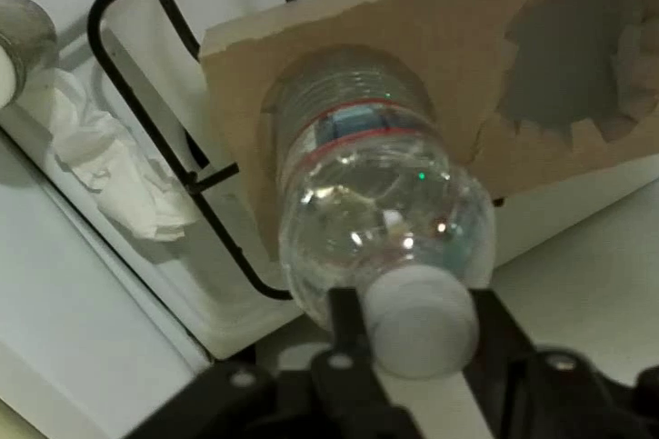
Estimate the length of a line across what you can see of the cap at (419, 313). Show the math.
Physical size ≈ 2.7 cm
Edges: (410, 266), (431, 376)
Size in pixels = √((431 − 410)² + (376 − 266)²) = 112 px
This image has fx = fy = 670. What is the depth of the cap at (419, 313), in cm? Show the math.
Depth = focal length × physical size ÷ size in pixels = 670 × 2.7 ÷ 112 = 16.2 cm
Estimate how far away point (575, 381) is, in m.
0.120
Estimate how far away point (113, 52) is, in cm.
39.4
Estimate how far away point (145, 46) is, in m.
0.393
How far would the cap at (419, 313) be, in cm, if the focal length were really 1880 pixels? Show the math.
Depth = focal length × physical size ÷ size in pixels = 1880 × 2.7 ÷ 112 = 45.3 cm
